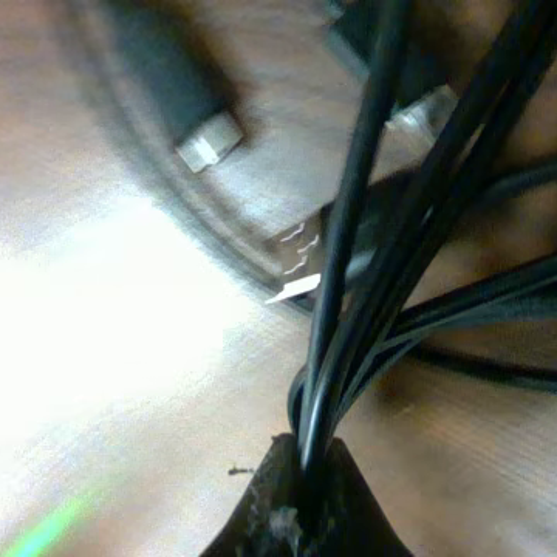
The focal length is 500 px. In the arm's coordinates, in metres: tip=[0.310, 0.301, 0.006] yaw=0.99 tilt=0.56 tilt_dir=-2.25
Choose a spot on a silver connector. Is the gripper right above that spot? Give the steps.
Silver connector: pixel (217, 136)
Spot straight below the gripper: (355, 417)
Error right in the picture ~ -0.033 m
Error up in the picture ~ 0.056 m
Picture right, in the arm's axes = (cos(yaw), sin(yaw)) = (cos(0.99), sin(0.99)) = (0.549, 0.836)
Picture up, in the arm's axes = (-sin(yaw), cos(yaw)) = (-0.836, 0.549)
Move = error right * picture right + error up * picture up = -0.033 * (0.549, 0.836) + 0.056 * (-0.836, 0.549) = (-0.065, 0.003) m
Target = tip + move = (0.310, 0.301) + (-0.065, 0.003) = (0.245, 0.304) m
Distance to move = sqrt((-0.065)**2 + 0.003**2) = 0.065 m
Lined up (within 0.02 m)? 0.065 >= 0.02, so no
